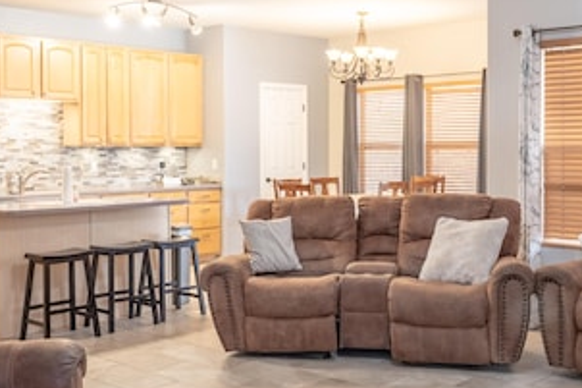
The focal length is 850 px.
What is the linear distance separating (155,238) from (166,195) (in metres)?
1.97

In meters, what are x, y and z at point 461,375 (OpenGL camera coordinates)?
(1.02, -1.08, -4.98)

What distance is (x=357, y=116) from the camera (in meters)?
10.4

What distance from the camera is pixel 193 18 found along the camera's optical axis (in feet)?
30.4

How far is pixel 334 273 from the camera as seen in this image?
19.5 ft

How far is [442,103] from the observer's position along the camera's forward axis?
9.48 meters

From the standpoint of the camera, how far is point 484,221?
5.55m

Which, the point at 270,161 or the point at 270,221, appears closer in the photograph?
the point at 270,221

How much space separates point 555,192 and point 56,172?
5411 millimetres

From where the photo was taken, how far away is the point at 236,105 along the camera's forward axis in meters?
9.90

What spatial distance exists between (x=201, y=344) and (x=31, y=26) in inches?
177

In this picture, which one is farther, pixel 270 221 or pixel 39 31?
pixel 39 31

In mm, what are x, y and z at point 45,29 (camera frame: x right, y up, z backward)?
(-2436, 1633, -9170)

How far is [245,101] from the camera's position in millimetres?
10005

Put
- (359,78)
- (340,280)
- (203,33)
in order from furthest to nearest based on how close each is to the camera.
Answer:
(203,33), (359,78), (340,280)

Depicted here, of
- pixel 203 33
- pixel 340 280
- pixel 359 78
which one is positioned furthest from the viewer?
pixel 203 33

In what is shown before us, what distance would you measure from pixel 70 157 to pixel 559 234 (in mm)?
5465

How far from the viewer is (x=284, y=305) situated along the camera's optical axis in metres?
5.44

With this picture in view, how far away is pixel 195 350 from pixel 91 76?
14.0 ft

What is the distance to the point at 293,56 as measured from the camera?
10.5 m

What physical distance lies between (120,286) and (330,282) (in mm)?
2402

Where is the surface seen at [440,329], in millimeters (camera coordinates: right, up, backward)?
(905, -819, -5089)

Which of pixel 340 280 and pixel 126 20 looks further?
pixel 126 20
